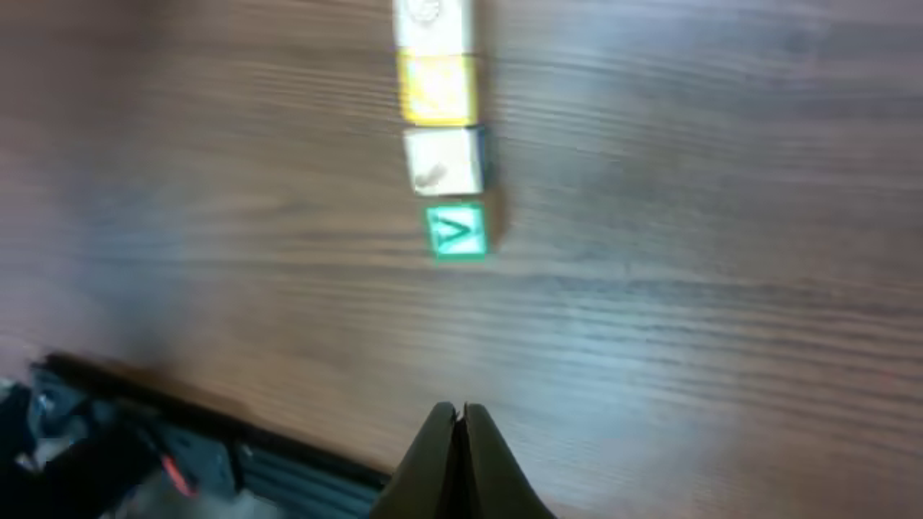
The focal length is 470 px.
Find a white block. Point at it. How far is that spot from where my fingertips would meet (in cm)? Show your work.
Where the fingertips would meet: at (456, 429), depth: about 9.5 cm
White block: at (443, 149), depth: about 21.2 cm
Ahead = object depth - fingertip depth = 21.2 - 9.5 = 11.7 cm
Right of the fingertips: about -0.6 cm
Down from the fingertips: about -8.4 cm
Total distance = sqrt(ahead^2 + right^2 + down^2) = sqrt(11.7^2 + (-0.6)^2 + (-8.4)^2) = 14.4 cm
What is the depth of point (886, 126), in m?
0.179
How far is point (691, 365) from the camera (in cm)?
24.3
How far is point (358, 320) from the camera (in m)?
0.310
